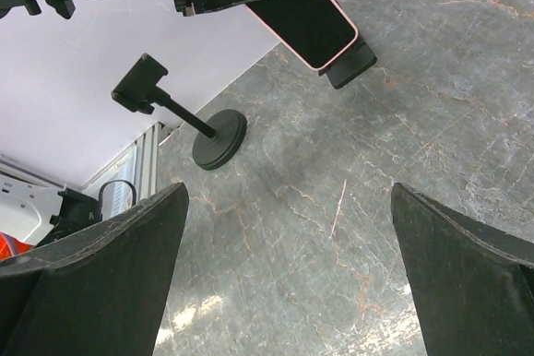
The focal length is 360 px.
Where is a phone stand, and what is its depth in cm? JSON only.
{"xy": [219, 137], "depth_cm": 58.6}
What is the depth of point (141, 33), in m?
0.664
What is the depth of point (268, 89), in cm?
60.7
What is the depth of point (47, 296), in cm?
6.5
